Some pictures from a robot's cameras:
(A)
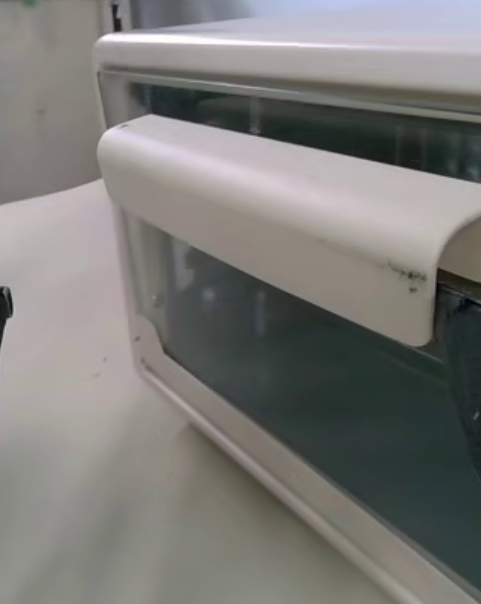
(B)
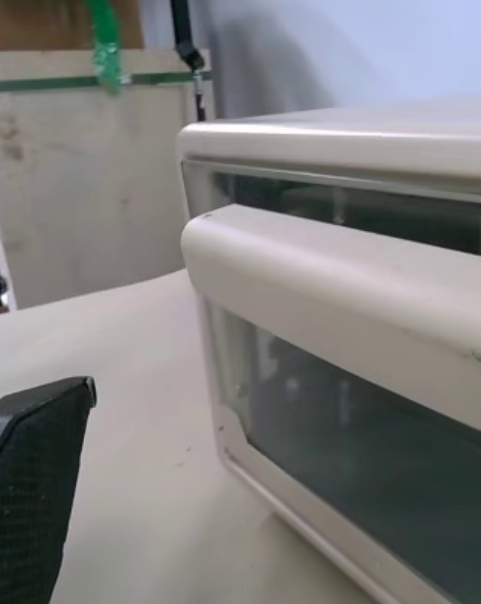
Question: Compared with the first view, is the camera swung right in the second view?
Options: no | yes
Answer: no

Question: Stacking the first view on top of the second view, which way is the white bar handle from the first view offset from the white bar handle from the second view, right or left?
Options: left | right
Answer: left

